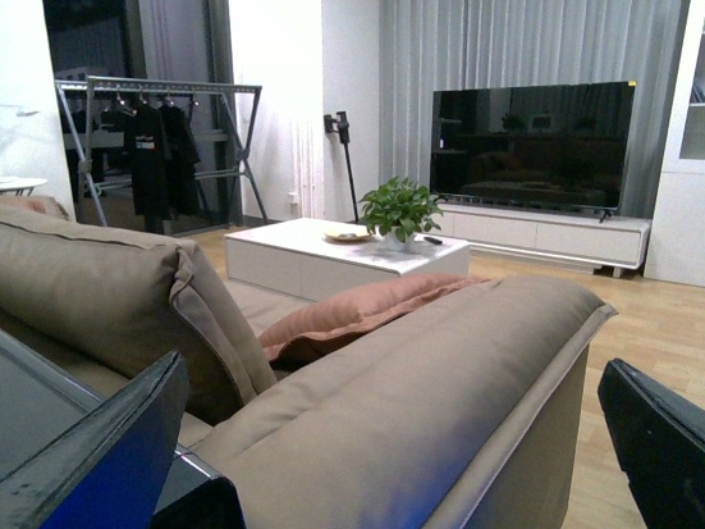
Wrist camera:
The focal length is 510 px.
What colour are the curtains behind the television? The curtains behind the television are grey.
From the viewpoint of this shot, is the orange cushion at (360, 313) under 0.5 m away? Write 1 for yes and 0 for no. 0
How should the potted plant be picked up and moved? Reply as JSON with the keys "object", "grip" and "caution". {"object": "potted plant", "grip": "hold the pot from its sides, below the leaves", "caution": "keep it upright and avoid crushing the leaves or spilling soil"}
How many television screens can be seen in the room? Just one
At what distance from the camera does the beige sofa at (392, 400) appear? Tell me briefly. 0.561 m from the camera.
